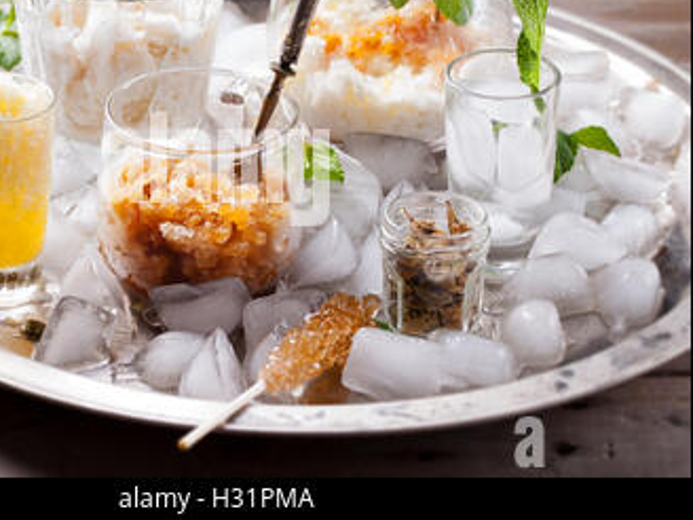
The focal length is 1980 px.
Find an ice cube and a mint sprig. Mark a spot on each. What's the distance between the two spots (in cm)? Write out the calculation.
Ice cube: pixel (577, 242), depth ≈ 90.2 cm
Mint sprig: pixel (531, 30), depth ≈ 91.5 cm
Gap in the image plane ≈ 9.9 cm
Depth gap = 91.5 - 90.2 = 1.3 cm
Straight-line distance = √(gap in the image plane² + depth gap²) = √(9.9² + 1.3²) = 10.0 cm
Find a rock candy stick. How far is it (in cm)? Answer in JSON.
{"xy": [301, 356], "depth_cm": 83.8}
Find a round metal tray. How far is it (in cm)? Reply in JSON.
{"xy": [125, 402], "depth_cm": 81.4}
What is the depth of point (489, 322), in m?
0.890
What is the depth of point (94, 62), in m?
0.957
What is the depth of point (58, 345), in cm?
85.1
